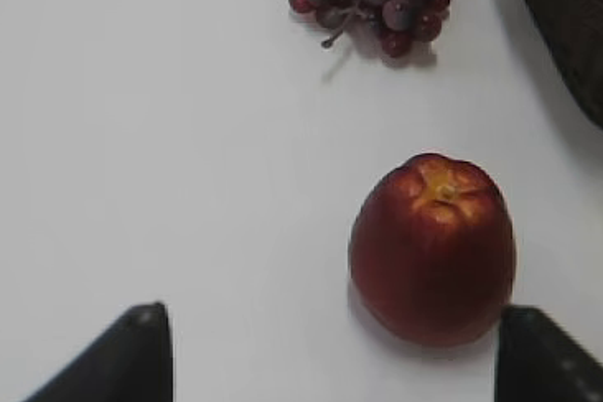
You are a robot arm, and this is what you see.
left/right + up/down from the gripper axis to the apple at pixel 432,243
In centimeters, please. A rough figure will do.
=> Right by 4 centimeters, down by 7 centimeters.
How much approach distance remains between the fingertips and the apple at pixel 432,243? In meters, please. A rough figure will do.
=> 0.18 meters.
